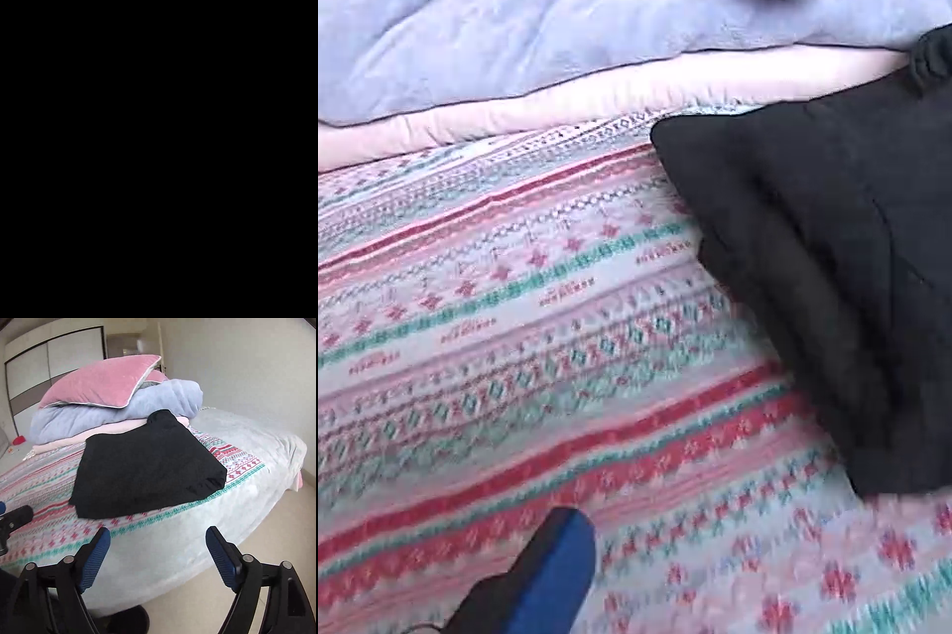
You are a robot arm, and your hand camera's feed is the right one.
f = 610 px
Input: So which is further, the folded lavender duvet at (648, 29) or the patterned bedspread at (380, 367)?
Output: the folded lavender duvet
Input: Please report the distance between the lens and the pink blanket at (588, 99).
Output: roughly 62.1 centimetres
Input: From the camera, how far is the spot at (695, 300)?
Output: roughly 36.1 centimetres
